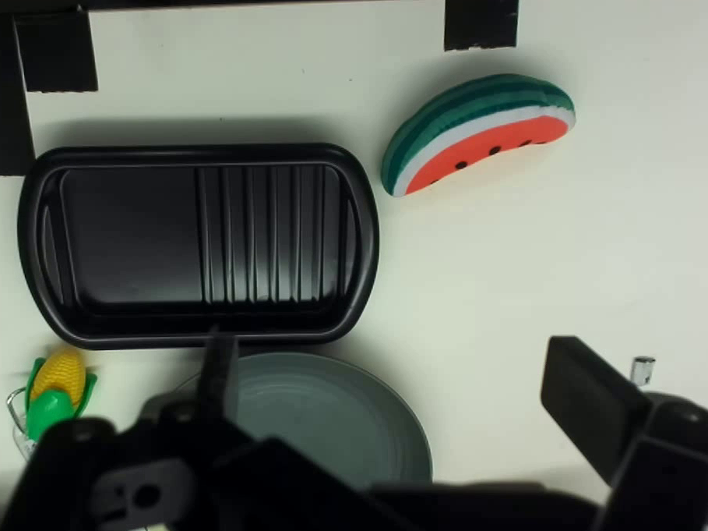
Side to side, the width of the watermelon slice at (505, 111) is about 5.1 centimetres.
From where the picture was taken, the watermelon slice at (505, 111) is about 36.8 centimetres away.
